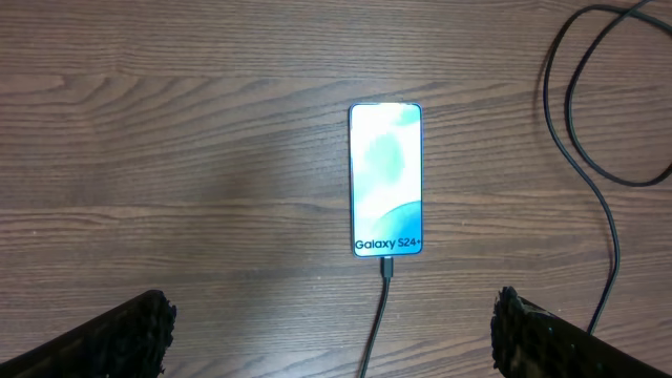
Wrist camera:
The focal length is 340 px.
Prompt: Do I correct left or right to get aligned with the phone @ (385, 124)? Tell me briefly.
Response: Right, I think.

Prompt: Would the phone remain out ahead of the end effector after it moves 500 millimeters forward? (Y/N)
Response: N

